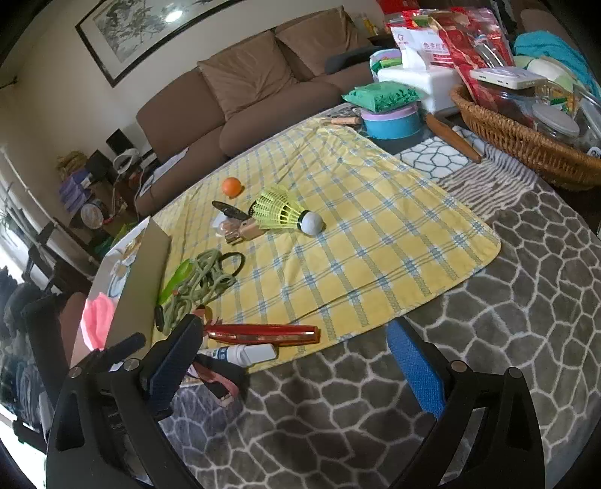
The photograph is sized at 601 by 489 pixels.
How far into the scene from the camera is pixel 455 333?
0.450ft

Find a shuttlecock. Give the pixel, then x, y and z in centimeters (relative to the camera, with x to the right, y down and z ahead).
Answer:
(286,213), at (-1.1, -4.3, 27.6)

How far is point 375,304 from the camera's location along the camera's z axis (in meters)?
0.186

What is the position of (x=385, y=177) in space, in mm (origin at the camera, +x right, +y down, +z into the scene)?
(121, -96, 282)

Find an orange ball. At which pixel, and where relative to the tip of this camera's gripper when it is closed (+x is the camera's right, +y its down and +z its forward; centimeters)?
(232, 186), offset (-12.3, -15.7, 29.7)

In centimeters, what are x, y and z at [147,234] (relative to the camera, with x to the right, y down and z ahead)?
(-27.1, -2.6, 36.1)

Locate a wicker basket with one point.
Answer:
[518,143]

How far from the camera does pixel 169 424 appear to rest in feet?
0.584

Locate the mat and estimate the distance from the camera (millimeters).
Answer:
(488, 301), 135 millimeters

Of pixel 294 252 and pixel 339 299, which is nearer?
pixel 339 299

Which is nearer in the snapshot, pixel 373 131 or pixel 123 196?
pixel 373 131

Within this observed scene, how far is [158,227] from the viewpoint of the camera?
0.406 metres

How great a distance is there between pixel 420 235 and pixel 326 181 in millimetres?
175

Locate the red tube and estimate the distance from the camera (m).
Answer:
(263, 333), 0.197 m

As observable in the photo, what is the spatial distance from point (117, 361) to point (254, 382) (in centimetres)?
15.2

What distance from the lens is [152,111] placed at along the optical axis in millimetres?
1260

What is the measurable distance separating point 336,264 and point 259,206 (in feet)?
0.401

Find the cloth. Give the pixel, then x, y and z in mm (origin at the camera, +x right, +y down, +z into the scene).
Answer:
(376, 245), at (82, -4, 225)

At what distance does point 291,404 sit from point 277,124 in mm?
1083

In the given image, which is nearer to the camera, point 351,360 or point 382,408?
point 382,408

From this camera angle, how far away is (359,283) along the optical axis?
0.673 ft

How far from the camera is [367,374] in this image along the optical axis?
151 millimetres

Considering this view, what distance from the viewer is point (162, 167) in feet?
3.896
